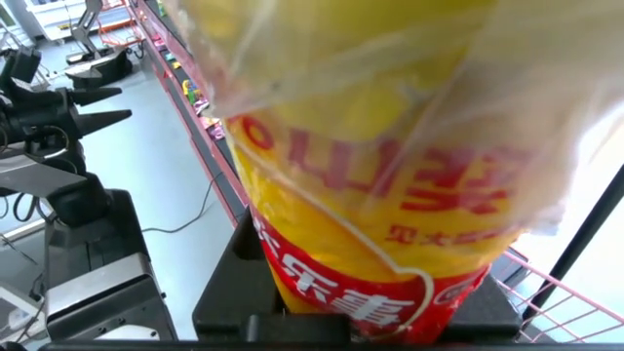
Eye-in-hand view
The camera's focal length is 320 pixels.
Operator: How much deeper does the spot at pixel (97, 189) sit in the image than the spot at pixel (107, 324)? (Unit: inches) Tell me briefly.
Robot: 4 inches more distance.
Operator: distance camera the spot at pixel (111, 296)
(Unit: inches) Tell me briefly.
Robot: Approximately 18 inches.
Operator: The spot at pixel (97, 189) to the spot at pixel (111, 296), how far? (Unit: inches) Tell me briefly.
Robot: roughly 8 inches
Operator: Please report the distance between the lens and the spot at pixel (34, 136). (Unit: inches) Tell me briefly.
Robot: Roughly 19 inches from the viewpoint.
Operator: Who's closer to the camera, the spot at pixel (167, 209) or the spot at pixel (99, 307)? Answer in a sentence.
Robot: That would be the spot at pixel (99, 307).
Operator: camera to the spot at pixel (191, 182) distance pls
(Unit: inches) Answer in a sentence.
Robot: The spot at pixel (191, 182) sits about 72 inches away.
